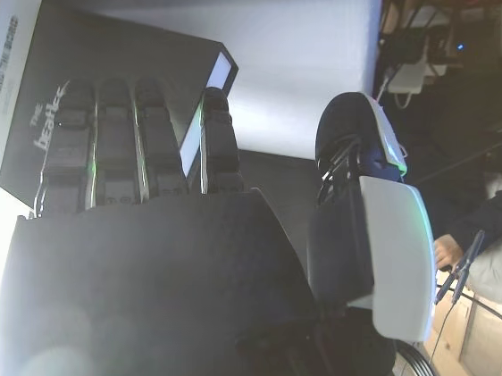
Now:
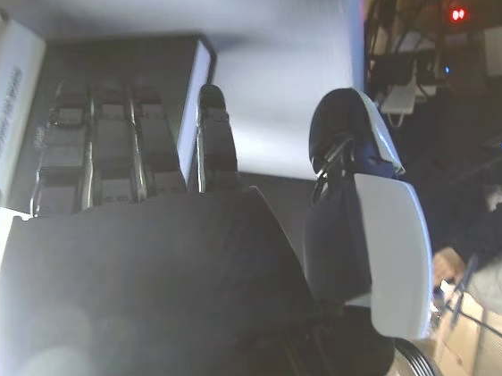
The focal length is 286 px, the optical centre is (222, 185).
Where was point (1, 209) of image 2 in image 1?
out of view
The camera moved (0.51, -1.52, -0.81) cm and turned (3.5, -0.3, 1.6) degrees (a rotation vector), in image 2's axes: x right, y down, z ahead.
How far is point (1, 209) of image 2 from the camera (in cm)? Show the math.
In image 1: out of view, so can't triangulate
Depth by eye ≈ 22.9 cm
